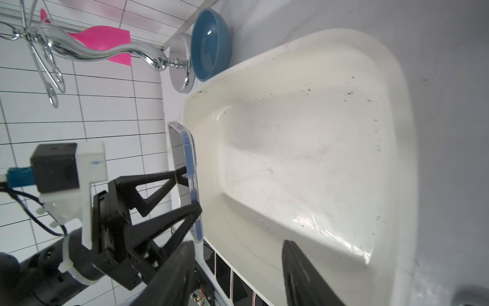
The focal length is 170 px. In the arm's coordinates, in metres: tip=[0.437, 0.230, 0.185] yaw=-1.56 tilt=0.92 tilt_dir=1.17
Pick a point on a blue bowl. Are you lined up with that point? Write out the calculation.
Blue bowl: pixel (211, 41)
Where the gripper would land if lowered straight down: (348, 187)
Offset right in the image: about -0.273 m
Offset up in the image: about 0.232 m
Image right, in the arm's axes = (cos(yaw), sin(yaw)) = (cos(-1.56), sin(-1.56)) = (0.011, -1.000)
Image up, in the arm's axes = (-sin(yaw), cos(yaw)) = (1.000, 0.011)
Move = offset right * image right + offset up * image up = -0.273 * (0.011, -1.000) + 0.232 * (1.000, 0.011) = (0.229, 0.276) m
Goal = tip + move = (0.437, 0.230) + (0.229, 0.276) = (0.666, 0.506) m
Length of the move = sqrt(0.229^2 + 0.276^2) = 0.359 m
Lined up (within 0.02 m)? 0.359 >= 0.02, so no
